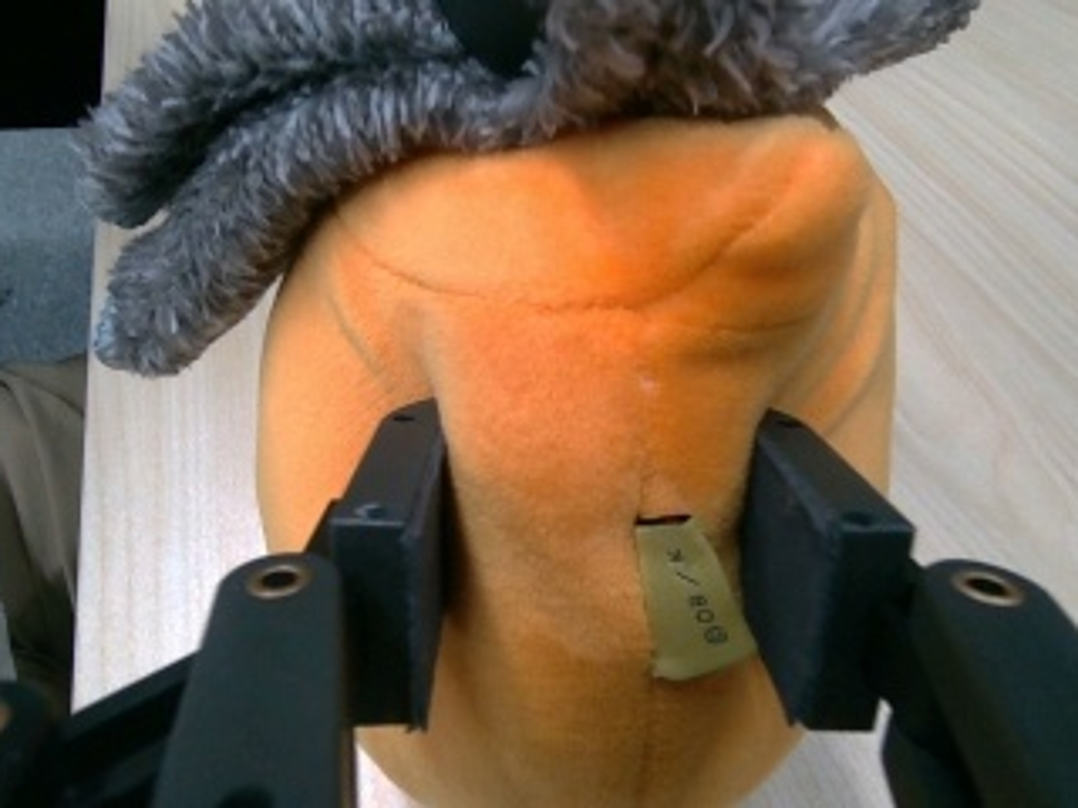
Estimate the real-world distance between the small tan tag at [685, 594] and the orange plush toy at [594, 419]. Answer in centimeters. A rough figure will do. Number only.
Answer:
2
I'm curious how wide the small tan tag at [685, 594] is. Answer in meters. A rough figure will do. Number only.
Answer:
0.01
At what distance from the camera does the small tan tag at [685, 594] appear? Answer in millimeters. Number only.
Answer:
80
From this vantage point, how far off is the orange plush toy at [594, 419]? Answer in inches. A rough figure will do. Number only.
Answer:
3
